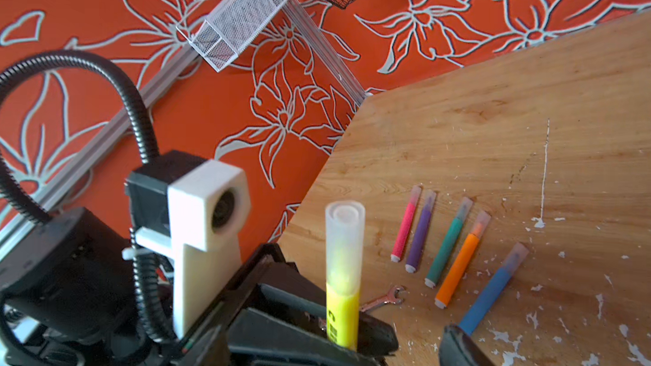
With two side-by-side cameras at this spot, which would have the smaller pixel offset between views: the blue pen at (520, 251) or the pink pen at (417, 190)?
the pink pen
If the picture were rotated 90 degrees clockwise, would the blue pen at (520, 251) appear below or above the pink pen at (417, 190)?
below
Suppose the picture is reflected across a vertical line. Would the pink pen at (417, 190) then sit to the left or right of the blue pen at (520, 251)?
right
